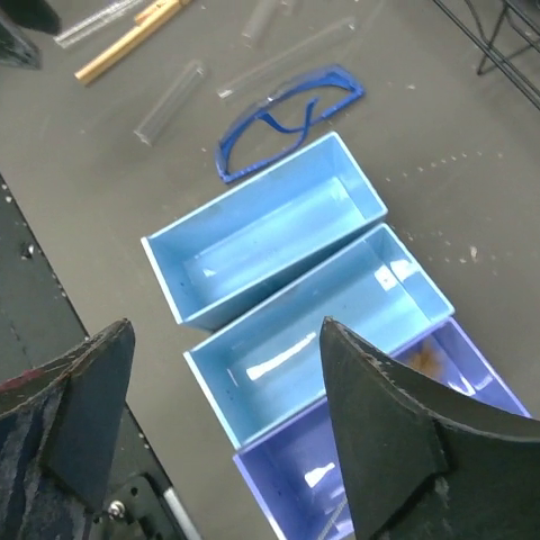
By how much should the gripper move forward to bring its tips level with the purple-blue bin at (288, 467), in millimetres? Format: JSON

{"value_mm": 25}

Estimate the left/right move needed to align the gripper with the purple-blue bin at (288, 467). Report lengths in millimetres. Format: JSON Use signs: + is left.

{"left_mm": -44}

is the wooden test-tube clamp at (136, 36) more right than the gripper fingers
Format: JSON

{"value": false}

